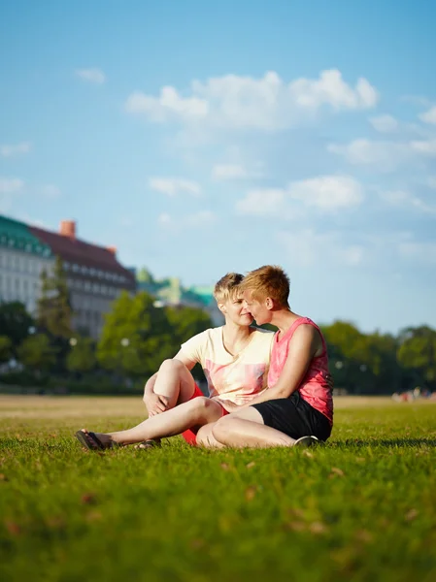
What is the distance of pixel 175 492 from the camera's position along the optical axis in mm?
5293

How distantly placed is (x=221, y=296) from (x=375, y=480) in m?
3.35

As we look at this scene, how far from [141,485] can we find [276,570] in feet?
7.51

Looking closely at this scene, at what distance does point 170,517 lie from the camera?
4473 millimetres

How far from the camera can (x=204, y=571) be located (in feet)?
11.5

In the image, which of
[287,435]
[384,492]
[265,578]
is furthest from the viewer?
[287,435]

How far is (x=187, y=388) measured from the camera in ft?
28.9

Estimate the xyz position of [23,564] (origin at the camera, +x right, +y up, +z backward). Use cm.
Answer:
(-77, -109, -371)

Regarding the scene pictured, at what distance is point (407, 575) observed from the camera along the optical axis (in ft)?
11.4

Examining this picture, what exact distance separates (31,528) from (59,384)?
2981 inches

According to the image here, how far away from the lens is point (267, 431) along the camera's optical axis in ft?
25.6

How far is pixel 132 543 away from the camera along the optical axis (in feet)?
13.0

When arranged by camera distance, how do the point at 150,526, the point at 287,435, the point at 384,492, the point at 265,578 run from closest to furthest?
1. the point at 265,578
2. the point at 150,526
3. the point at 384,492
4. the point at 287,435

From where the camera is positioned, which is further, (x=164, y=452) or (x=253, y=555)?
(x=164, y=452)

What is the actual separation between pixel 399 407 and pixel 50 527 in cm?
3678

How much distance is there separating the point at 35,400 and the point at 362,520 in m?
49.3

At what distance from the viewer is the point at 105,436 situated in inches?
331

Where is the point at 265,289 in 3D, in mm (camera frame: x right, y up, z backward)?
(402, 12, -7871)

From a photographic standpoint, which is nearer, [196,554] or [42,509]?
[196,554]

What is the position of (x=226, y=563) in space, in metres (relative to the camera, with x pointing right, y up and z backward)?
(0.03, -1.05, -3.58)

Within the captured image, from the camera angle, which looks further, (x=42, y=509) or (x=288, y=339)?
(x=288, y=339)

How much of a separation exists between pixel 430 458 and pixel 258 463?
171 cm

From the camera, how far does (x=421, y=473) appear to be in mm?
6281
